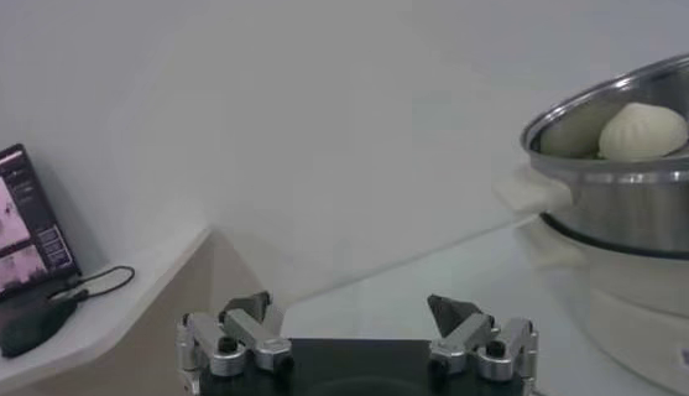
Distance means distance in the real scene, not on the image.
Point (416, 36) and point (175, 293) sit about 0.629 m from each other.
Point (442, 102) has a depth from the camera of 0.656 m.
From point (229, 66) to point (442, 102) it is 0.346 m.
The distance separating point (9, 146) and point (575, 103) is roughly 0.880 m.
Measured from the camera, point (575, 103) is 0.455 m away.
As far as I can tell, point (229, 66) is 0.647 m from the camera.
The range from the camera to point (416, 36) is 0.627 m.
